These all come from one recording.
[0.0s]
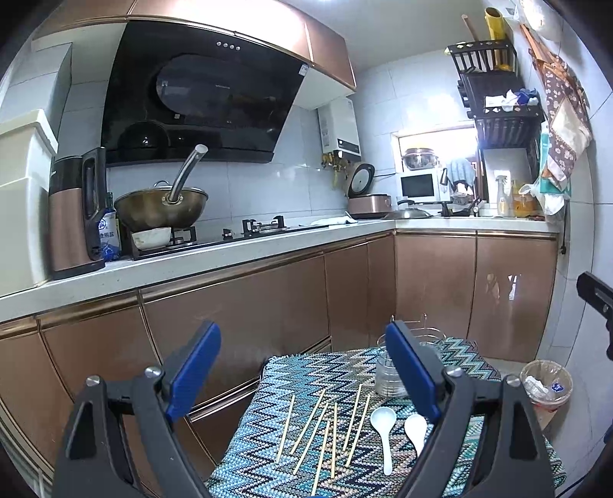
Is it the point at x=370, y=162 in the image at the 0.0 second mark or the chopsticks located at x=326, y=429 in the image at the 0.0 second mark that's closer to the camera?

the chopsticks located at x=326, y=429 in the image at the 0.0 second mark

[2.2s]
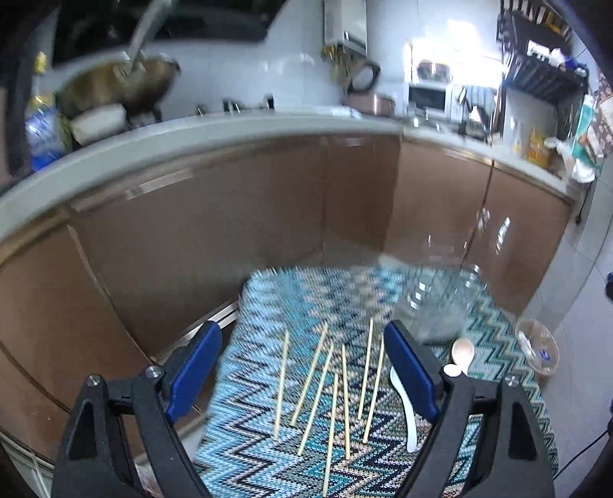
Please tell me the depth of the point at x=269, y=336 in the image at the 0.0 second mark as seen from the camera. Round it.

63 centimetres

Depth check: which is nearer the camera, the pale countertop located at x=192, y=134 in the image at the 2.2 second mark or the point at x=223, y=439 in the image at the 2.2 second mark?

the point at x=223, y=439 in the image at the 2.2 second mark

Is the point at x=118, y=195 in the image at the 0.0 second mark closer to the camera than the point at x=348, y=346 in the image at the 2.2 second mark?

no

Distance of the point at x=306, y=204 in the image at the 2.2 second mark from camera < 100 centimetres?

yes

